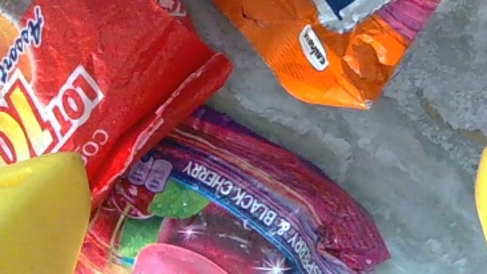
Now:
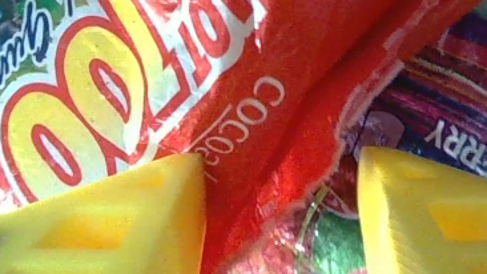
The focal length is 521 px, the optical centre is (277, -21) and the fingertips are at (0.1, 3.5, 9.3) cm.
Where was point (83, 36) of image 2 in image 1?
out of view
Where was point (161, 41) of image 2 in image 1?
[40, 117]
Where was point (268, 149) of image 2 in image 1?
[95, 167]
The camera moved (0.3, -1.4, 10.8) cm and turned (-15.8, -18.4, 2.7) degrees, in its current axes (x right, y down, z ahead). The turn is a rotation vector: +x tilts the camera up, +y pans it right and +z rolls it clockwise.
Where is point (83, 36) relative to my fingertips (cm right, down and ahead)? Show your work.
Same point in image 1: out of view, so can't triangulate
Depth by eye ~ 9.3 cm
Right of the camera = (x - centre x) * depth / focal length = (83 - 277) * 9.3 / 521 = -3.5 cm
Down from the camera = (y - centre y) * depth / focal length = (36 - (-21)) * 9.3 / 521 = 1.0 cm
Offset = (right, down, depth) - fingertips = (-3.5, 1.0, 9.3) - (0.1, 3.5, 9.3) = (-3.6, -2.5, 0.0) cm
Between the fingers? no
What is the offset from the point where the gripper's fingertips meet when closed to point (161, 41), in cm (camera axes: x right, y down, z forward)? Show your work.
Same point in image 1: (40, 117)
Lens distortion: small
With the camera's turn undone = (40, 117) rotated by (15.8, 18.4, -2.7) degrees = (230, -30)
Parallax in y = -30 - 41 = -71 px
Pixels from centre = -30 - (-21) = -9 px
Depth = (focal length * move down - pixels from centre * move ahead) / parallax = (521 * (-1.4) - (-9) * 10.8) / (-71) = (-729.4 - (-97.2)) / (-71) = -632.2 / (-71) = 8.9 cm
Right of the camera = (x - centre x) * depth / focal length = (161 - 277) * 8.9 / 521 = -2.0 cm
Down from the camera = (y - centre y) * depth / focal length = (41 - (-21)) * 8.9 / 521 = 1.1 cm
Offset = (right, down, depth) - fingertips = (-2.0, 1.1, 8.9) - (0.1, 3.5, 9.3) = (-2.1, -2.4, -0.4) cm
Between the fingers? no
